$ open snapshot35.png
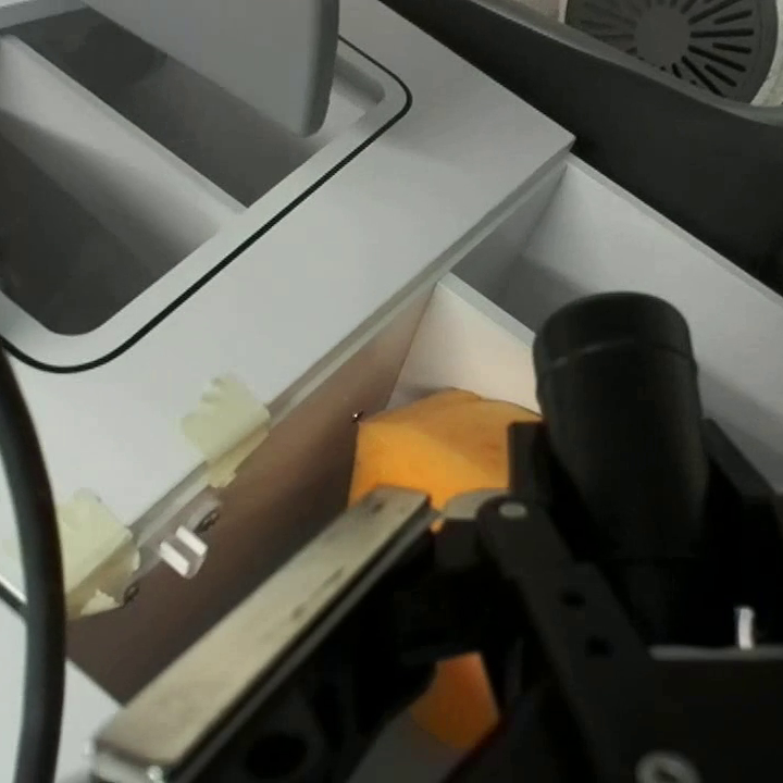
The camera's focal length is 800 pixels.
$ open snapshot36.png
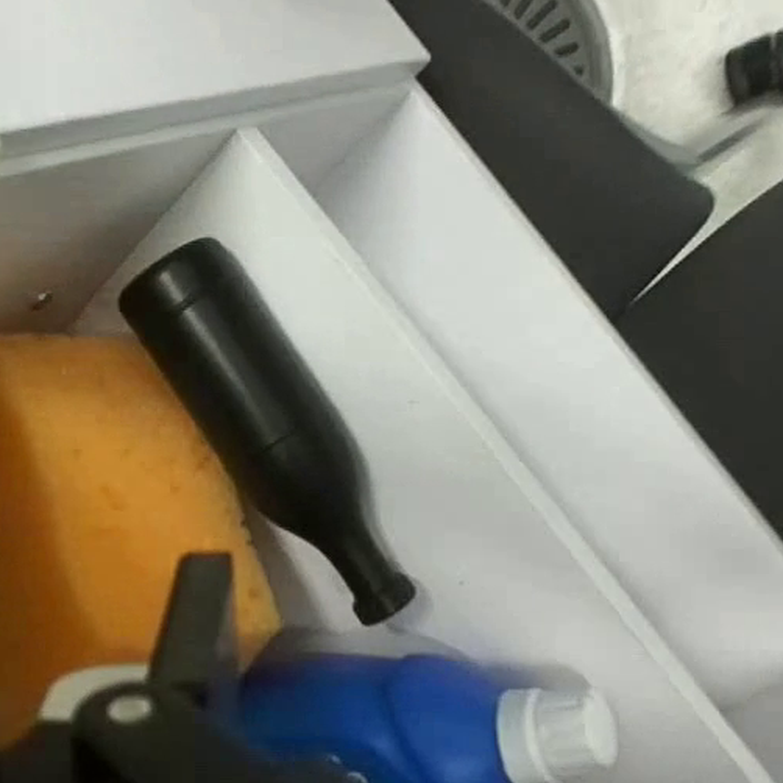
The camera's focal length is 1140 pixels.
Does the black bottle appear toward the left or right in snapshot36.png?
left

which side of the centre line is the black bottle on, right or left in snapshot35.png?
right

